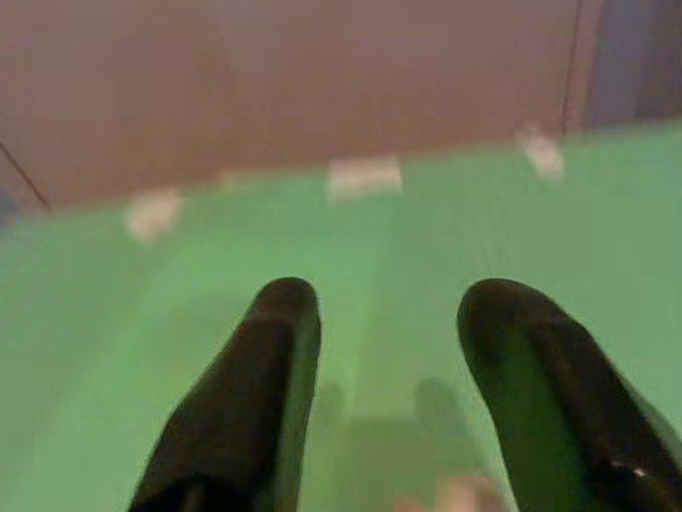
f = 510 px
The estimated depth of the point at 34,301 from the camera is 29.7 centimetres.
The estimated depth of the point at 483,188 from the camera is 28.9 centimetres.
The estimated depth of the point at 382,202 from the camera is 29.7 centimetres.
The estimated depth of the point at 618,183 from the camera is 27.0 centimetres.
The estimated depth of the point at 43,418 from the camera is 23.2 centimetres.
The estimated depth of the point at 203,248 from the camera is 30.0 centimetres.
